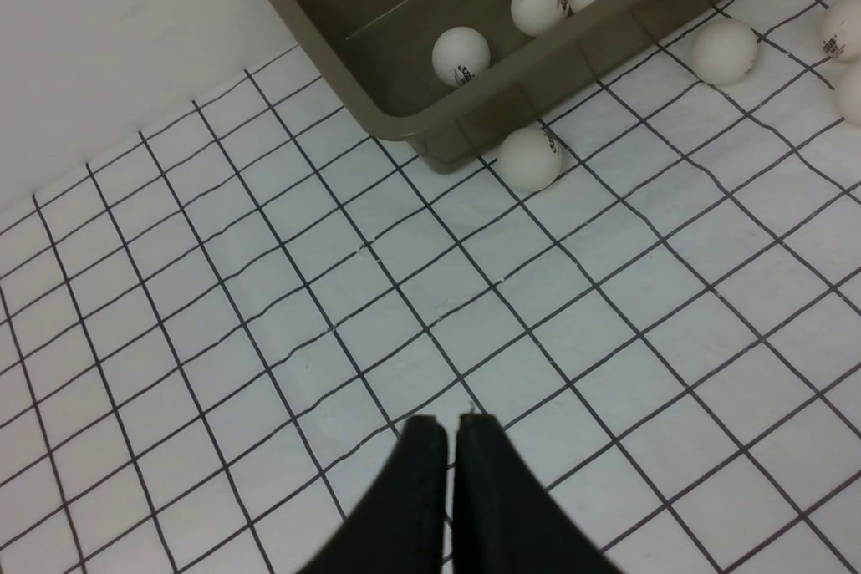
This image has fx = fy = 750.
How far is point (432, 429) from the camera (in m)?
0.11
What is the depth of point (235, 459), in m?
0.44
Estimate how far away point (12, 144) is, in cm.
55.1
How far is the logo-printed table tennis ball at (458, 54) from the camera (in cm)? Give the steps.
True size ≈ 4.0 cm
Edges: (434, 70), (484, 38)
Apparent size = √((484 - 434)² + (70 - 38)²) = 59 px
Distance from the camera = focal length × true size / apparent size = 750 × 4.0 / 59 = 50.8 cm
